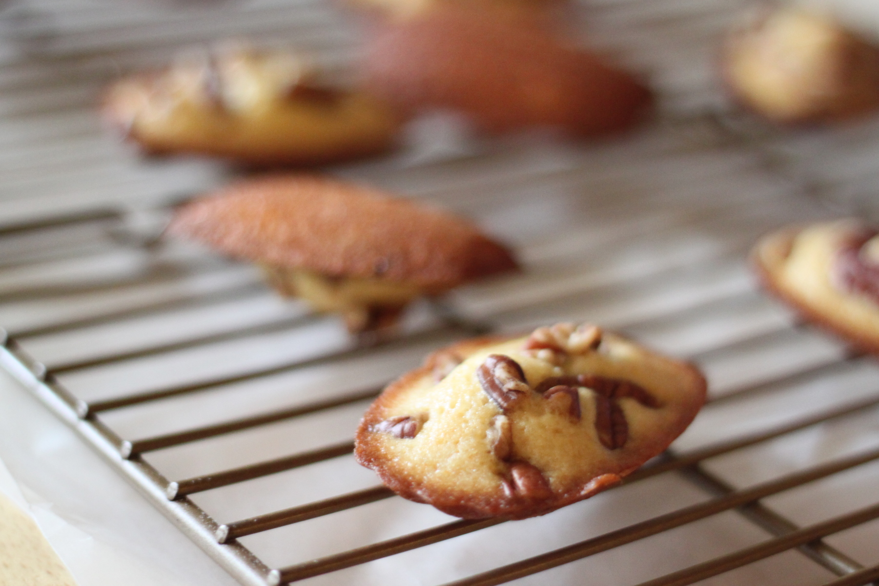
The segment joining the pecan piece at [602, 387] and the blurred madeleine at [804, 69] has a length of 179 millimetres.
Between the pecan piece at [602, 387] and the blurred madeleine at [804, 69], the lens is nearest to the pecan piece.
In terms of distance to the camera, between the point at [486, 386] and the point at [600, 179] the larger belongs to the point at [600, 179].
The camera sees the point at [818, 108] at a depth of 391 millimetres.
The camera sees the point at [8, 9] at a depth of 430 millimetres.
